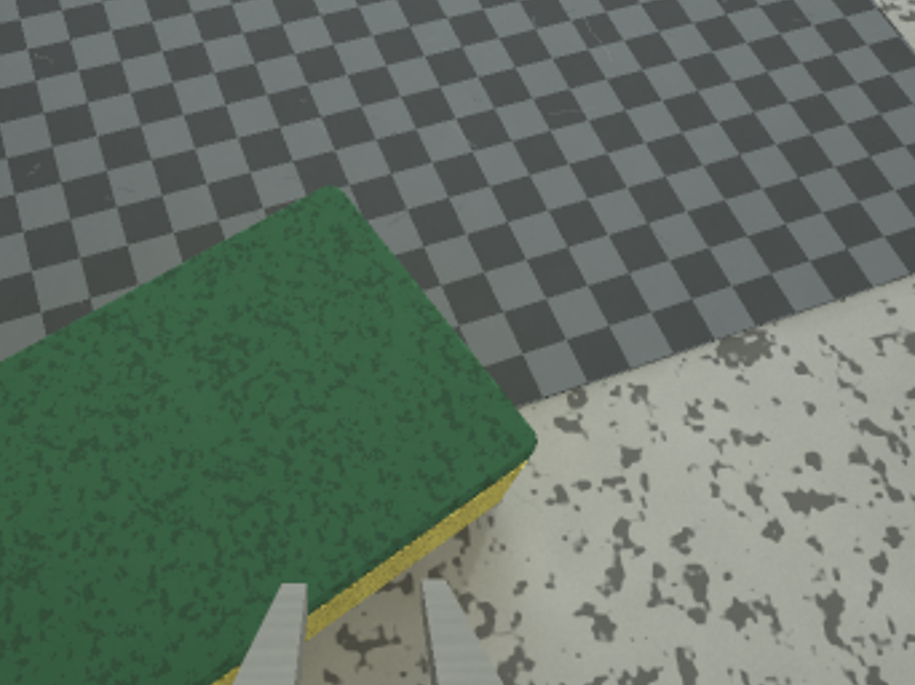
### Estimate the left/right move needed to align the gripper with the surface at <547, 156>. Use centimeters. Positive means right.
+5.1

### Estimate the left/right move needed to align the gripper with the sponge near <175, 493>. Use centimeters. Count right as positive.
-3.3

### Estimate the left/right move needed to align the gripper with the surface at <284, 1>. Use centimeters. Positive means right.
-2.2

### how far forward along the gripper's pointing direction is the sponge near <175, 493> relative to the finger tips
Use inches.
1.3

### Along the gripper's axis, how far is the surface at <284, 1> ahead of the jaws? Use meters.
0.159

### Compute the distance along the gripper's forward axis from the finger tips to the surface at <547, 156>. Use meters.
0.129

